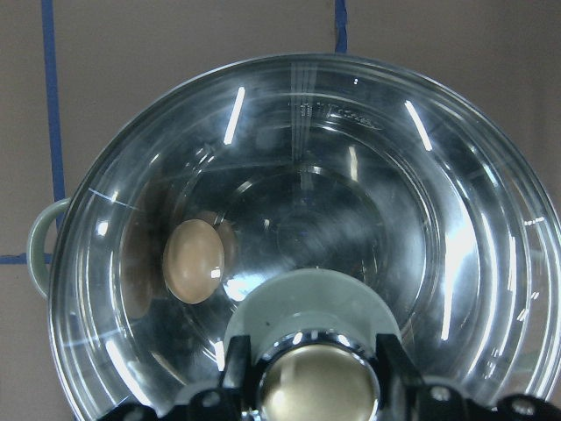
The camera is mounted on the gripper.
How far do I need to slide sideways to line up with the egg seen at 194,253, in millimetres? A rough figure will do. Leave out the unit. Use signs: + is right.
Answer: -72
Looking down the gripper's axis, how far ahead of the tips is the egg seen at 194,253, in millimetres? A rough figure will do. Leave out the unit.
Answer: 117
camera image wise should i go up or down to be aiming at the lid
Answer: up
